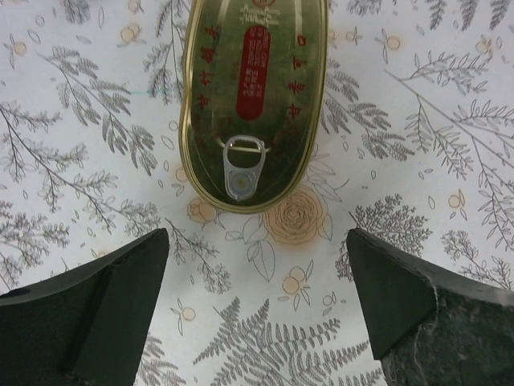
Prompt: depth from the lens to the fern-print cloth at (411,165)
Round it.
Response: about 8 inches

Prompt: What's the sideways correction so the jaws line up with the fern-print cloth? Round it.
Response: right: 4 inches

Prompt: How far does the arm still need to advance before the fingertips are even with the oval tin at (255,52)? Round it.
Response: about 3 inches

